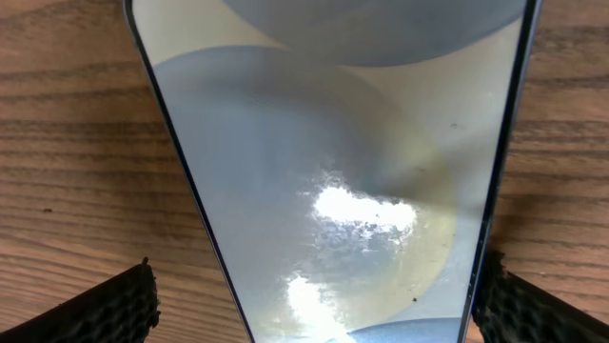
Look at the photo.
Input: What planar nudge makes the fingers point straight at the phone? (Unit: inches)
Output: 0.3 inches right and 2.2 inches up
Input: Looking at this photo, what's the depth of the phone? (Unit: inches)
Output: roughly 2.8 inches
